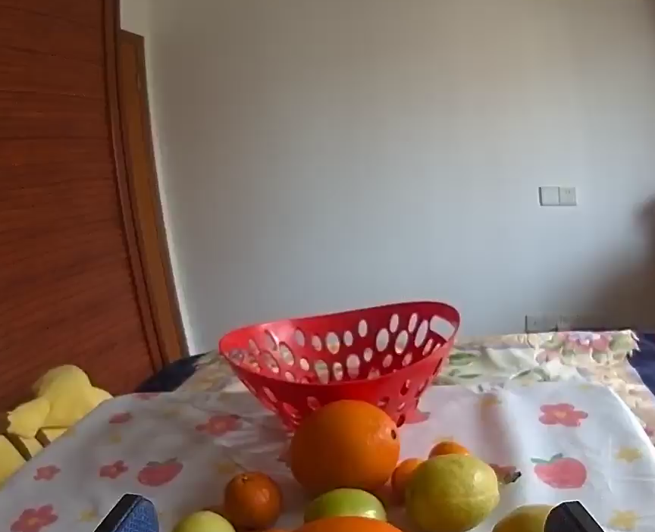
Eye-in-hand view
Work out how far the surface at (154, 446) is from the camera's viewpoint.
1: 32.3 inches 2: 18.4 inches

2

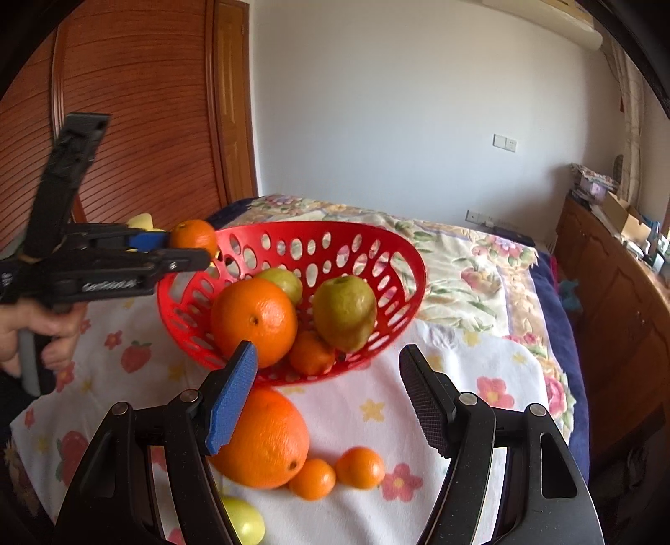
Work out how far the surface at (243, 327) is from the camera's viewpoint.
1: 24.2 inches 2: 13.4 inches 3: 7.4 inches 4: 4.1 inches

3

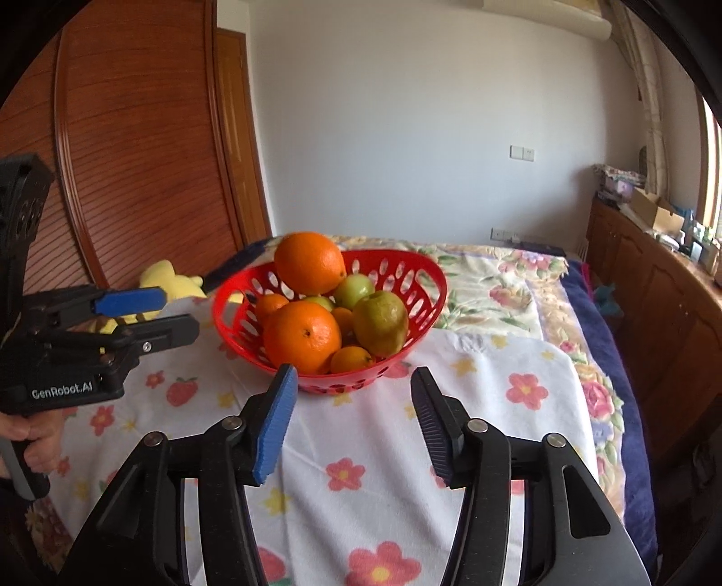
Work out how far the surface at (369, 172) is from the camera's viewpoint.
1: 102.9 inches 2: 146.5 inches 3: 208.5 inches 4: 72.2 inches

4

